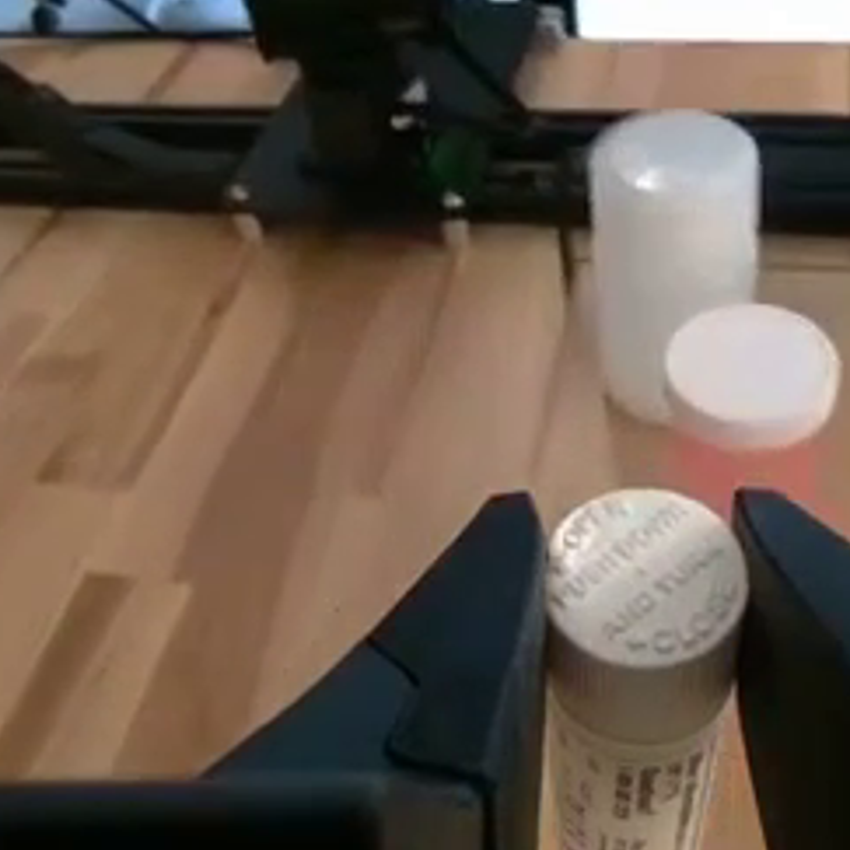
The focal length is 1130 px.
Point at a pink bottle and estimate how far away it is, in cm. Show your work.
Location: (753, 362)
Edge pixels: (673, 411), (830, 411)
Apparent span = 830 − 673 = 157 px
Real span ≈ 2.3 cm
Distance = focal length × real span ÷ apparent span = 1130 × 2.3 ÷ 157 = 16.6 cm
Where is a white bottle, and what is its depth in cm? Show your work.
Location: (673, 155)
Edge pixels: (592, 267), (757, 267)
Apparent span = 757 − 592 = 165 px
Real span ≈ 3.3 cm
Distance = focal length × real span ÷ apparent span = 1130 × 3.3 ÷ 165 = 22.6 cm
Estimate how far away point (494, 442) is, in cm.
45.1
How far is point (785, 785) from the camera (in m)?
0.081
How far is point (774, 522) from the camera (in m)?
0.097
